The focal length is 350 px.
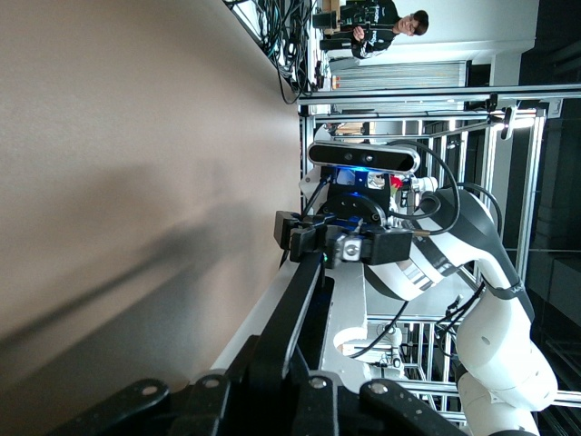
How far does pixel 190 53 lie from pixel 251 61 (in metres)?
0.298

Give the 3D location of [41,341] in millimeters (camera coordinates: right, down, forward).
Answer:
(-154, 73, 213)

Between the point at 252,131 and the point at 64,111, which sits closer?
the point at 64,111

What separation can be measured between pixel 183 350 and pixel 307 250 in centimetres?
22.6

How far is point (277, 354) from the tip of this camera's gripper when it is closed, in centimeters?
3.0

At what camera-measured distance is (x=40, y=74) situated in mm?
212

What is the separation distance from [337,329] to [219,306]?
0.323 meters

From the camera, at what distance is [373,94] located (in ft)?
4.476

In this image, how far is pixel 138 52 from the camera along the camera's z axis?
12.19 inches

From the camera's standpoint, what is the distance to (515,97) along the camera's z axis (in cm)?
122.1

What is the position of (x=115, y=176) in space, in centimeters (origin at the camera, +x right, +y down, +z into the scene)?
(-14.3, -3.6, 28.1)

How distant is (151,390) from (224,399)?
26mm

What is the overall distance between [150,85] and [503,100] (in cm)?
130.1

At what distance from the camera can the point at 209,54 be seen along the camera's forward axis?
1.546 ft

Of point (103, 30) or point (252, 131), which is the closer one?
point (103, 30)

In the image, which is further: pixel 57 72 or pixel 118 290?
pixel 118 290

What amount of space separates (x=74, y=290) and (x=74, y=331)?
2.8 centimetres

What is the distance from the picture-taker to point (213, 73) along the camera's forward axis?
0.491 metres

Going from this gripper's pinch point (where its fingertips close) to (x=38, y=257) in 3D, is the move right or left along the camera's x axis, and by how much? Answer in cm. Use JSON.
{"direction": "left", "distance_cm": 14.4}

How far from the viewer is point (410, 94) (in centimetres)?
133.0

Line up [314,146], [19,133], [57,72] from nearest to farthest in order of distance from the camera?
[19,133]
[57,72]
[314,146]

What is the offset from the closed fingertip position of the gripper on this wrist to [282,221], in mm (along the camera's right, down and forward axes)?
(1, -63, 146)

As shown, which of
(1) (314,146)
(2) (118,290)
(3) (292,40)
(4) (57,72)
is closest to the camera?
(4) (57,72)

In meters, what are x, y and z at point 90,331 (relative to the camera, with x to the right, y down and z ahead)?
(-0.148, 0.080, 0.254)

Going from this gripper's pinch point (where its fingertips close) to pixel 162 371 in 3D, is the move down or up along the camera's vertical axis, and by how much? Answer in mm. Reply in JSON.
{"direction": "down", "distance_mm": 89}

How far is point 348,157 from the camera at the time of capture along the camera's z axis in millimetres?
371

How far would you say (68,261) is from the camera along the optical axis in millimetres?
235
